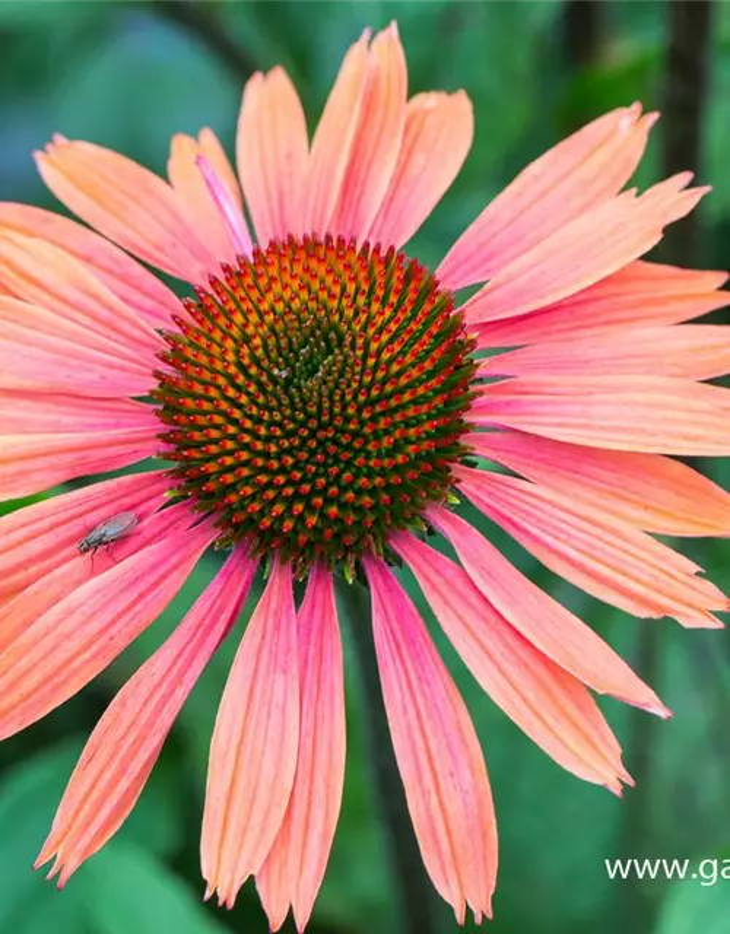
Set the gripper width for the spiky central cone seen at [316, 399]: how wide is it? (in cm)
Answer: 3.3
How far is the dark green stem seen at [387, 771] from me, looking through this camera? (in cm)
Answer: 19.5
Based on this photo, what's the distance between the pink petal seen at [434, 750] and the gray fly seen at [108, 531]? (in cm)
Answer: 4.0
